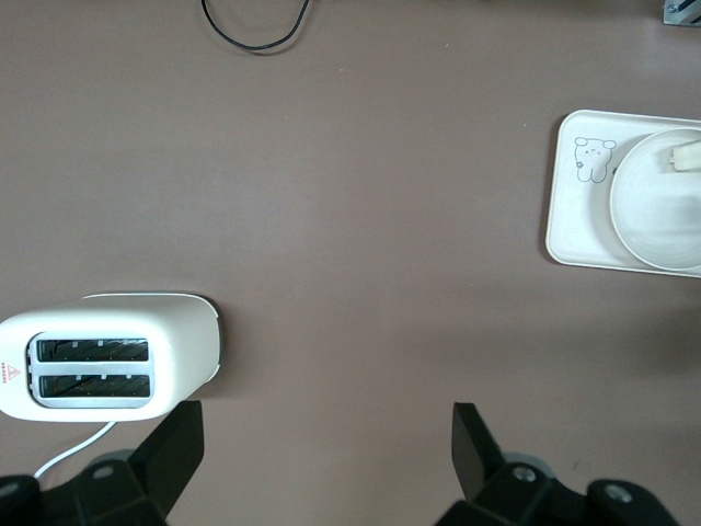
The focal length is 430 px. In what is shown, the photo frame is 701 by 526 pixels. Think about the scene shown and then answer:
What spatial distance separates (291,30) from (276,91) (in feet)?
0.30

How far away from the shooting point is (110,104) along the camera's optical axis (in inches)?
24.46

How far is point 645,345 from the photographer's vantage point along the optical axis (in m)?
0.63

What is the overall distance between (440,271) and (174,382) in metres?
0.39

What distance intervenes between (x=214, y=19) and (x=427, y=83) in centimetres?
32.5

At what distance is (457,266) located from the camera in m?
0.63

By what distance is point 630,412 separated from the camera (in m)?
0.63

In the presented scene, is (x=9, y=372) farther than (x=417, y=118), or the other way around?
(x=417, y=118)

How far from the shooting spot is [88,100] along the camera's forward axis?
2.038 ft

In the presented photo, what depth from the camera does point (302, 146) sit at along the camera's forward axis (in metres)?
0.62

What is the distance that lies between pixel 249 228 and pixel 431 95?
0.33m

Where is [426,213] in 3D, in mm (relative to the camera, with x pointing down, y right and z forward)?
(-80, 107, 623)

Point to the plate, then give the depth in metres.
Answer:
(656,214), 0.613 metres

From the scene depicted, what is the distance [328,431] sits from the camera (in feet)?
2.11

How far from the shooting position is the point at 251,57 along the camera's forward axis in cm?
61.5

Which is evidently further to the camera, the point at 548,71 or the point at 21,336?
the point at 548,71

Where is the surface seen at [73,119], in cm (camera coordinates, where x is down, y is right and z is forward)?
(-21.9, -41.5, 62.3)

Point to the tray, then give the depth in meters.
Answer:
(575,214), 0.615 meters
